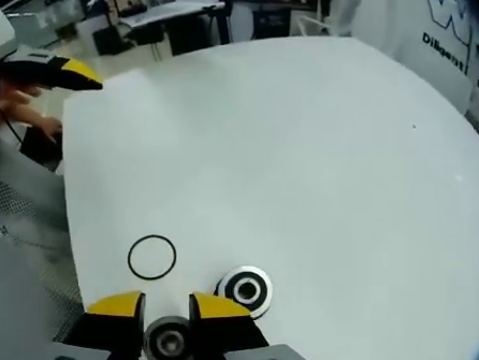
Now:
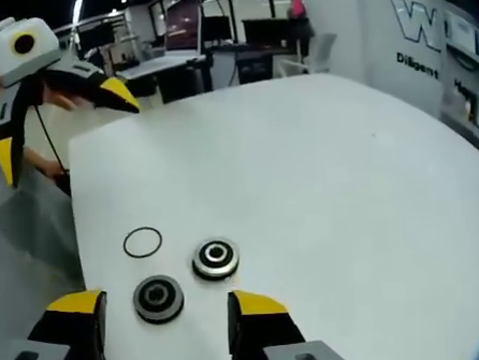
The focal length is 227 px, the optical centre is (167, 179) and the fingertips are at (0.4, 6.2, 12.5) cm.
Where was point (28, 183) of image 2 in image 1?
[7, 168]
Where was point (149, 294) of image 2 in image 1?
[162, 343]
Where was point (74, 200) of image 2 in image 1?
[67, 195]
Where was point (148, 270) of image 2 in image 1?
[160, 299]
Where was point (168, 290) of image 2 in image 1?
[184, 338]
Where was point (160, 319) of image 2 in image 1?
out of view
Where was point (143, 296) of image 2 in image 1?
[154, 344]
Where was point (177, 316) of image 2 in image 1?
out of view
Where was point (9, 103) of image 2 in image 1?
out of view
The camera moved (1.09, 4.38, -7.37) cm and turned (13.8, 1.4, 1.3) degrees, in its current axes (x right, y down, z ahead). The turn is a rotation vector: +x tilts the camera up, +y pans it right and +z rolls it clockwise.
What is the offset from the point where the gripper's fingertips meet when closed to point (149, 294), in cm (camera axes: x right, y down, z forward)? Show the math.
Match in image 1: (162, 343)
Lens distortion: too large to triangulate
Depth ≈ 16.9 cm
Right of the camera ≈ -1.4 cm
Down from the camera ≈ 9.4 cm
Offset = (right, down, depth) - fingertips = (-1.4, 9.4, 16.9) - (0.4, 6.2, 12.5) = (-1.8, 3.2, 4.4) cm
Would the fingertips close on that exact spot? no
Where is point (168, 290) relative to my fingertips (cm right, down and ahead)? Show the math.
Match in image 1: (184, 338)
Lens distortion: too large to triangulate
Depth ≈ 17.1 cm
Right of the camera ≈ 0.1 cm
Down from the camera ≈ 9.1 cm
Offset = (right, down, depth) - fingertips = (0.1, 9.1, 17.1) - (0.4, 6.2, 12.5) = (-0.3, 2.9, 4.6) cm
Would the fingertips close on that exact spot? no
